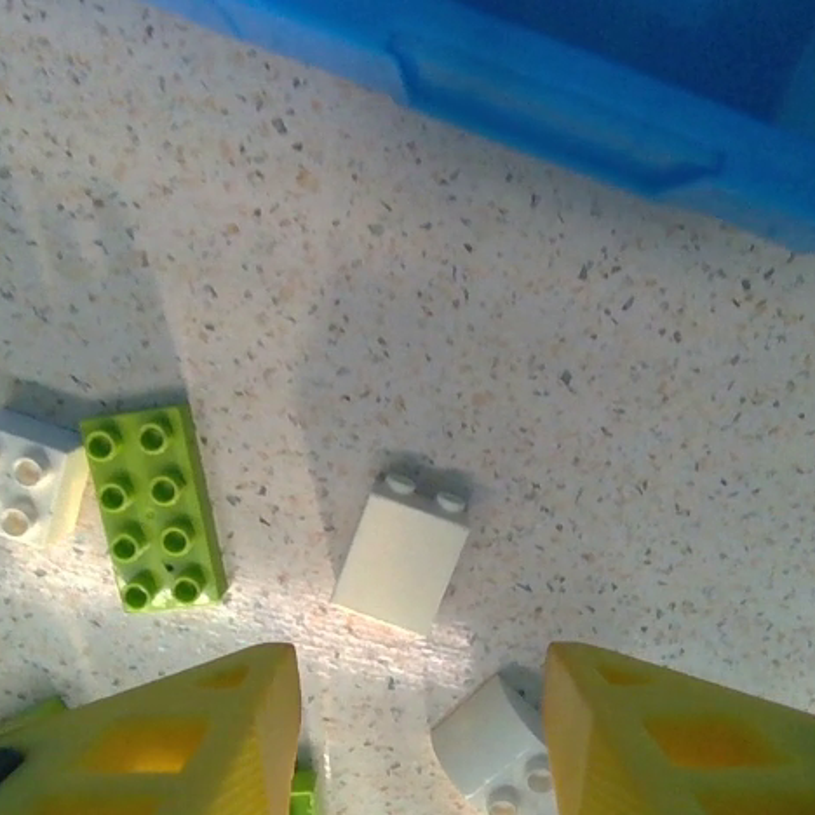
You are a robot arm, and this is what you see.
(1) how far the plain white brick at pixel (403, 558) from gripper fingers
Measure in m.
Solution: 0.109 metres
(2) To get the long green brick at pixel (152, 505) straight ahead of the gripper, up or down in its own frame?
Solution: Down
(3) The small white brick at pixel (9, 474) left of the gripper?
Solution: Yes
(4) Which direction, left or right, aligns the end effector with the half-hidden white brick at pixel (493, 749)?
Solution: Right
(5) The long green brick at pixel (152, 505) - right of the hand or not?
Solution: No
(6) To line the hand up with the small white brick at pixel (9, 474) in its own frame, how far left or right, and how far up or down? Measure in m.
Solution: 0.119 metres left, 0.028 metres down
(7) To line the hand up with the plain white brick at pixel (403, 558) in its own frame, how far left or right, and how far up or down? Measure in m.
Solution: 0.004 metres left, 0.053 metres down
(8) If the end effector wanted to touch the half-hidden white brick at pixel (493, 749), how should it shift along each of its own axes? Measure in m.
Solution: 0.024 metres right, 0.113 metres down, 0.078 metres forward
